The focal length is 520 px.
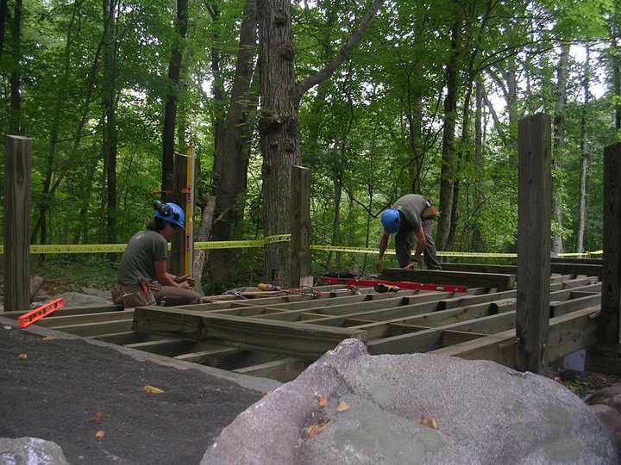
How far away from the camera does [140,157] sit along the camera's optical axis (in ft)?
63.3

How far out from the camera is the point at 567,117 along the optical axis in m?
20.9

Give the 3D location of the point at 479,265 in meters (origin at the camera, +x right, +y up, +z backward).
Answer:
(2.71, -0.53, -8.27)

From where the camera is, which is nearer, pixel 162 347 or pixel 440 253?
pixel 162 347

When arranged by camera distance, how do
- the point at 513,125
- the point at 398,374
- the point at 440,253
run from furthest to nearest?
the point at 513,125 > the point at 440,253 > the point at 398,374

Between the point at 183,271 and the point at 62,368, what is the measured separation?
427cm

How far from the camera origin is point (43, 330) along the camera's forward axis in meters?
3.76

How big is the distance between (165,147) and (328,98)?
480 centimetres

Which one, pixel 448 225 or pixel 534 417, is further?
pixel 448 225

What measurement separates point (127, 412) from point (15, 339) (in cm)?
173

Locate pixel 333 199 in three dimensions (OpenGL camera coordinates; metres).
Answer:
(0.63, 0.92, -14.38)

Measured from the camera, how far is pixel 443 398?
1.88 meters

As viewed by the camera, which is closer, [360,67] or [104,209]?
[360,67]

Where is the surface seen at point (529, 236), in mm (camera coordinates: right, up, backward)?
(1297, -23, -3072)

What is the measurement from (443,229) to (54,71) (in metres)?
10.9

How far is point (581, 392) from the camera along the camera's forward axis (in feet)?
18.0

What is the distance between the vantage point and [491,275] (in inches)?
250

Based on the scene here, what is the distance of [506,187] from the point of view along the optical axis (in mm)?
16094

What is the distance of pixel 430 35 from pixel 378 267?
657cm

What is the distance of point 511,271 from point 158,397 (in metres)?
6.75

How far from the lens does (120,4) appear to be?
14789 mm

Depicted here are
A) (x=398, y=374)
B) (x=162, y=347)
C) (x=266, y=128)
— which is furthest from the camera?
(x=266, y=128)

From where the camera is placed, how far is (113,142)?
48.1 feet
